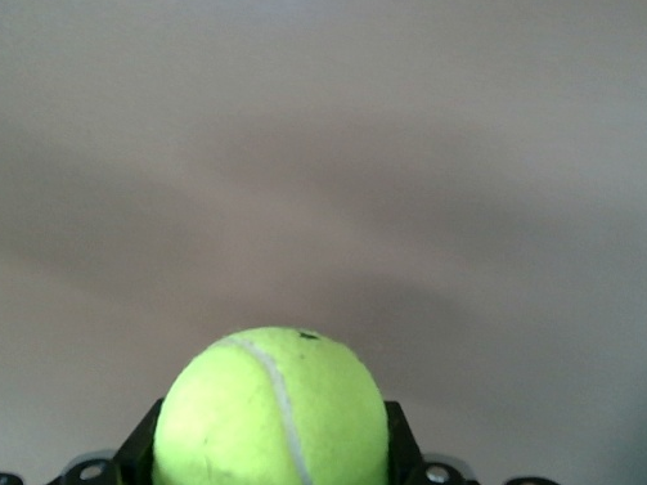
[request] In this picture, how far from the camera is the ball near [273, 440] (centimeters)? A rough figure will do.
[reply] 11 cm, roughly.
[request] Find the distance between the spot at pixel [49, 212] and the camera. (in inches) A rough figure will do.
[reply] 9 in.
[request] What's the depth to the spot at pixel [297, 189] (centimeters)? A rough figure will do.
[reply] The depth is 22 cm.
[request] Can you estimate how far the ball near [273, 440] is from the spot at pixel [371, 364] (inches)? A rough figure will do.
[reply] Approximately 6 in.
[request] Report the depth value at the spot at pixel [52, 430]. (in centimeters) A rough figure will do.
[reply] Close to 27 cm.
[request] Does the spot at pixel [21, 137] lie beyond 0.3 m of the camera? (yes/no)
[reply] No.
